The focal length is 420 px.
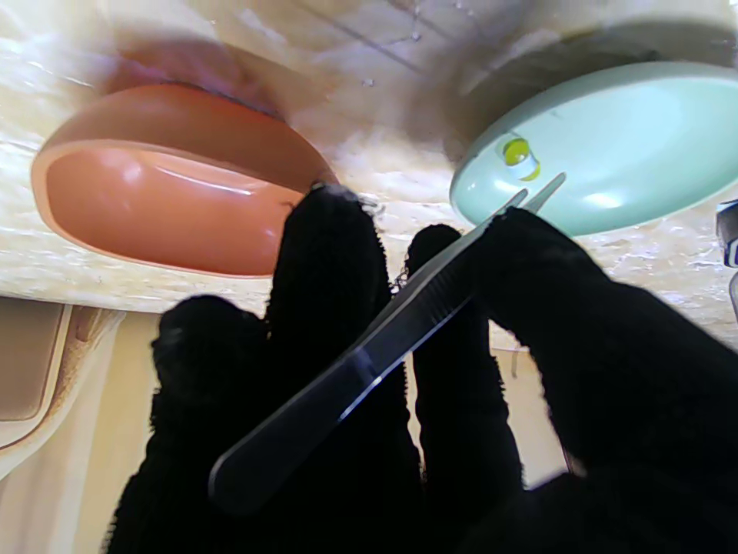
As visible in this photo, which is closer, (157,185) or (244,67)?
(244,67)

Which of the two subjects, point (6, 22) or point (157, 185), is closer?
point (6, 22)

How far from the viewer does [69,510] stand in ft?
1.12

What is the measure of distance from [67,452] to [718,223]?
1.601 ft

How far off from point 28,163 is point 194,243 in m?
0.07

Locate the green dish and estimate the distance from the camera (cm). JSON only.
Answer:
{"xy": [653, 146], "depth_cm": 14.6}

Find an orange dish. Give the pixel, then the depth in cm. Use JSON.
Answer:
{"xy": [170, 199], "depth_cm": 17.2}

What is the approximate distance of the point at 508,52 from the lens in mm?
117

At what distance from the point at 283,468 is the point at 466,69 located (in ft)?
0.38

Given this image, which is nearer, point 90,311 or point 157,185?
point 157,185

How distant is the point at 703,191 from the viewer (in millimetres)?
152

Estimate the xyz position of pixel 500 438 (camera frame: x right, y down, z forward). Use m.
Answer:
(0.036, 0.044, 0.113)

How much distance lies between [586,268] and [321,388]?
0.06 m

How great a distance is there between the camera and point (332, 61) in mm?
122

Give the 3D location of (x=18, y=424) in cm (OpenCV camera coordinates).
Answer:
(-27.7, 11.7, 34.3)

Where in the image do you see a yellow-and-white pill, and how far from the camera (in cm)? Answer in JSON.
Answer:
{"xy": [520, 153], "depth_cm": 15.0}

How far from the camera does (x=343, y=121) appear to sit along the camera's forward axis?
0.486ft

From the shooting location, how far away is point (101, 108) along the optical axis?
0.350ft

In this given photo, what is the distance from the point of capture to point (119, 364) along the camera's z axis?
40.8cm

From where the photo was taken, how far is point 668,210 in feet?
0.54
